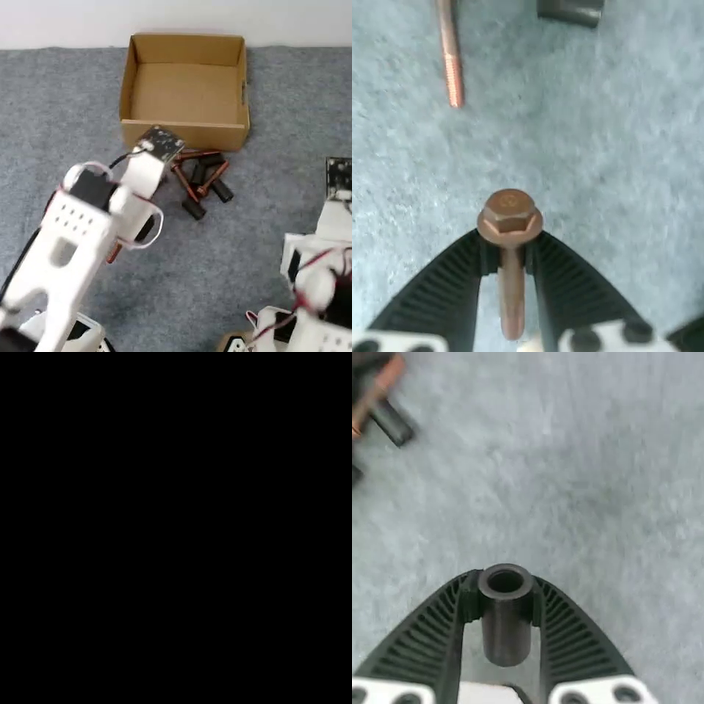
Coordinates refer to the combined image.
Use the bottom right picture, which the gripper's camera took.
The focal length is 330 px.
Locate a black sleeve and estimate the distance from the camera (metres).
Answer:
[505,612], 0.118 metres

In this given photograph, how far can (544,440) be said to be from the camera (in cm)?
27.1

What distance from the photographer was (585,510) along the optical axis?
27.0 cm

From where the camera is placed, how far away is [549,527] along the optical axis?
0.872 ft

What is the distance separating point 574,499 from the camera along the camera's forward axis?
10.62 inches

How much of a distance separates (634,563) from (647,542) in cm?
2.1

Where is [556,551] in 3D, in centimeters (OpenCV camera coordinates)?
(2.3, 1.9, 26.5)

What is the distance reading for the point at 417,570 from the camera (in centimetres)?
25.3

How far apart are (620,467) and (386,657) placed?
238 mm

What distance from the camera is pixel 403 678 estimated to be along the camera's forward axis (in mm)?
79

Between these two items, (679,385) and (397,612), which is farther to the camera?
(679,385)

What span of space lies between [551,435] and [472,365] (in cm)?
8.5

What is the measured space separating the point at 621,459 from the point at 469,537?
140mm

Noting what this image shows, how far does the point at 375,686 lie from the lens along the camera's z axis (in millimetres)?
74

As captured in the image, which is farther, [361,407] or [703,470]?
[703,470]

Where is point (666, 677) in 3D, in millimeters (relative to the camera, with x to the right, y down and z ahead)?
(109, 117, 262)

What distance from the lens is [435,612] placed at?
0.341 feet

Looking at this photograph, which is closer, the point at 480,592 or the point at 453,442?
the point at 480,592
